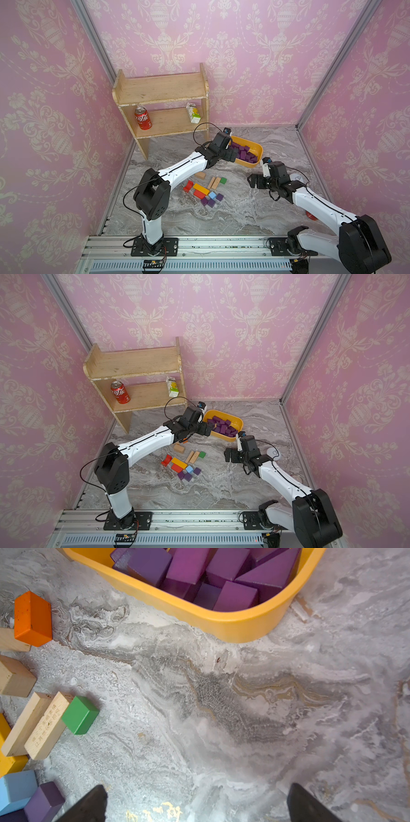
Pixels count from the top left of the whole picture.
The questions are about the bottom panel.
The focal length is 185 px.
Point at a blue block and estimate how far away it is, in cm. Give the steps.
Location: (12, 792)
Edges: (6, 774), (17, 810)
Apparent span = √((17 - 6)² + (810 - 774)²) = 38 px
Actual span ≈ 3.9 cm
Depth = focal length · actual span / apparent span = 185 · 3.9 / 38 = 19.0 cm
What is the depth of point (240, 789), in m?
0.156
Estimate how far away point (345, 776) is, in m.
0.136
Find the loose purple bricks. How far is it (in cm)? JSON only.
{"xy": [45, 804], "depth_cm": 19.6}
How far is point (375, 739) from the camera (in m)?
0.135
